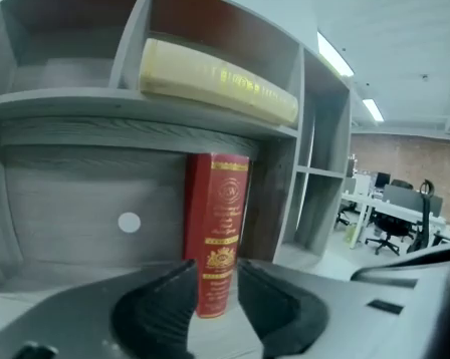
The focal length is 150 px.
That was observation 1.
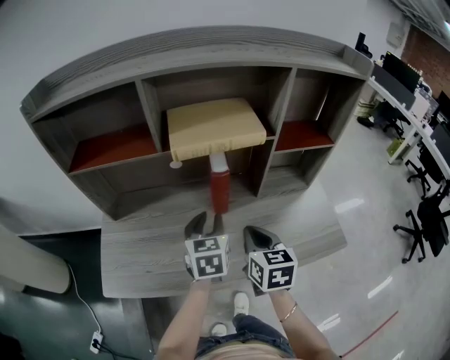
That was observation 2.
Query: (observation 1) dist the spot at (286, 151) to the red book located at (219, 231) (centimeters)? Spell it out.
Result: Twenty-one centimetres
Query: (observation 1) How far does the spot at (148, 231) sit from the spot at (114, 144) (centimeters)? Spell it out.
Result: Twenty centimetres
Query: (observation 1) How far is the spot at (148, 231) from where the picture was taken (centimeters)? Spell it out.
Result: Thirty-one centimetres
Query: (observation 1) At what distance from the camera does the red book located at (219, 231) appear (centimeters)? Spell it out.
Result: Eighteen centimetres
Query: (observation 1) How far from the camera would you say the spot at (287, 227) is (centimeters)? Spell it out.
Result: Fifty centimetres
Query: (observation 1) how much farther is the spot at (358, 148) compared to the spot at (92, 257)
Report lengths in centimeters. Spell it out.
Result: Three hundred thirty-two centimetres
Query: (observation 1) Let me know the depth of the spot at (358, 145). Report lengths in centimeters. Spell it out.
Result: Three hundred fifty-four centimetres
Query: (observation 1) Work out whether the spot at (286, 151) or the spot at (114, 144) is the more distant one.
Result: The spot at (286, 151)
